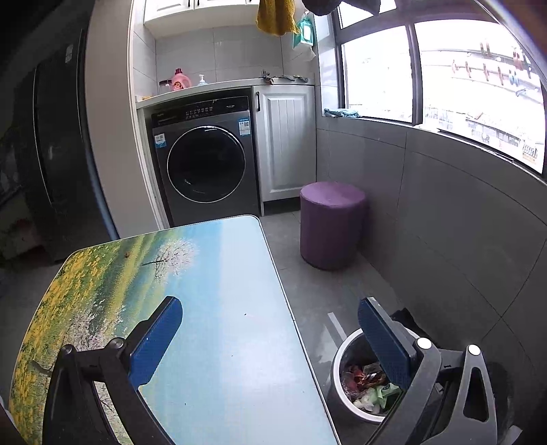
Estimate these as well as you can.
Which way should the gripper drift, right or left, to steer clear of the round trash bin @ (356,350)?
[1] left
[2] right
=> 1
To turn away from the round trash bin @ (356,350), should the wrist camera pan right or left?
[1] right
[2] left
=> 2
